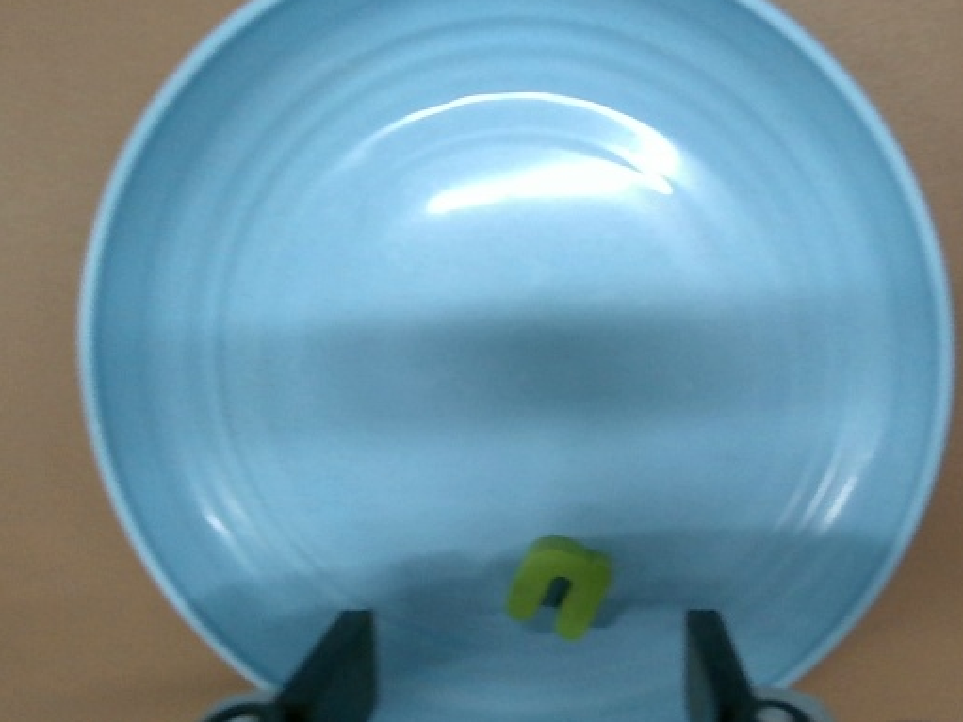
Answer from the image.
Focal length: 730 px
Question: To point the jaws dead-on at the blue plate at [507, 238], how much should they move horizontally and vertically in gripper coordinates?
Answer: It's 0.6cm left and 9.1cm up in the gripper's frame.

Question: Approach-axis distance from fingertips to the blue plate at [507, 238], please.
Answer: 2.3cm ahead.

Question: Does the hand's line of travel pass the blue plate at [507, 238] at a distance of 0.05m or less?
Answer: No.

